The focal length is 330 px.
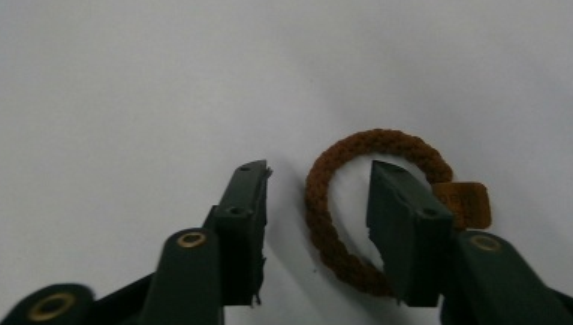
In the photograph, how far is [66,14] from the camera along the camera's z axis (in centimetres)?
14.3

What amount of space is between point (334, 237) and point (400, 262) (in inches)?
1.35

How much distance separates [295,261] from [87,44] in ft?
0.411

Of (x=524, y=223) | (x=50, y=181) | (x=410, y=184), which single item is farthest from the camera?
(x=50, y=181)

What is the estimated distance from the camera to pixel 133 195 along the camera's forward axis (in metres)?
0.120

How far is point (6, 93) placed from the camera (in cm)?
13.7

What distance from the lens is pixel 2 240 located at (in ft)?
0.400

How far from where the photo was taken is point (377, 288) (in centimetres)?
10.1

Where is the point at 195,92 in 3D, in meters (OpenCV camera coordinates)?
(-0.036, -0.027, 0.127)

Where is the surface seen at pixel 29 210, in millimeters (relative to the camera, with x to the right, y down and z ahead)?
(-99, 18, 123)

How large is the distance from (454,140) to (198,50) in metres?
0.102

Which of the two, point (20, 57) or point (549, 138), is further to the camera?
point (20, 57)

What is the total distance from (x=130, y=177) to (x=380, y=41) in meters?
0.107

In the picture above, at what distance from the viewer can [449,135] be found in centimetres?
11.1

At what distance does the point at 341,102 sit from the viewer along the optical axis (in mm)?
119

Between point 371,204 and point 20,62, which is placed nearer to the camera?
point 371,204

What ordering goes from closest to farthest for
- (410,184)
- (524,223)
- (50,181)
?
(410,184)
(524,223)
(50,181)

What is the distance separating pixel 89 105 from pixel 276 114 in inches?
3.04

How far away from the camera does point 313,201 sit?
0.354ft

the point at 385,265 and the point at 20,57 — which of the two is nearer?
the point at 385,265

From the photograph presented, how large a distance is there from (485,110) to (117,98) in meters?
0.138

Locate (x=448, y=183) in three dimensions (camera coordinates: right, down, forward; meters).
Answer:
(0.052, 0.007, 0.105)

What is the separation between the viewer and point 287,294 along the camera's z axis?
10.6 cm
